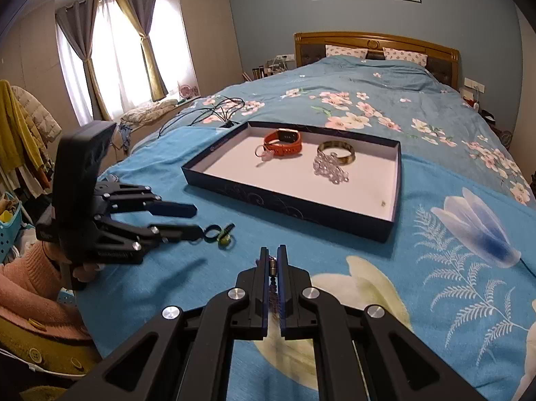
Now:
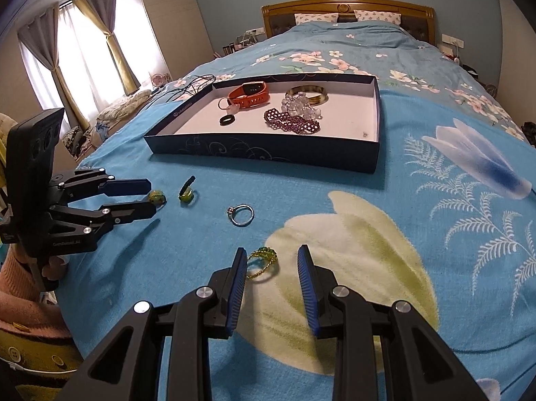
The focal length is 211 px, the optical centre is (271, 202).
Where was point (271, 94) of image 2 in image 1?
[303, 144]
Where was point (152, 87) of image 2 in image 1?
[179, 97]
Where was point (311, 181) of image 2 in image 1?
[334, 244]
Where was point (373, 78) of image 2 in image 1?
[397, 143]
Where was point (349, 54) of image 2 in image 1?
[375, 96]
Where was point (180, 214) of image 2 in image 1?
[218, 255]
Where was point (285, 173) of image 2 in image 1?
[313, 233]
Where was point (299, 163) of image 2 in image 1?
[326, 226]
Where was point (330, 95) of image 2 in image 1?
[357, 155]
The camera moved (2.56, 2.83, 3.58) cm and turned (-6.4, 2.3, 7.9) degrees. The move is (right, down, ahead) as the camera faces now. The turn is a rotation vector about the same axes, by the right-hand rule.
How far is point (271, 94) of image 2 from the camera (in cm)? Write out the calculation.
Same point in image 1: (303, 144)
Lens distortion: too large to triangulate
Depth ≈ 31.2 cm
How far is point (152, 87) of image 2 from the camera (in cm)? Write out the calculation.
Same point in image 1: (179, 97)
Lens distortion: too large to triangulate
Depth ≈ 199.5 cm
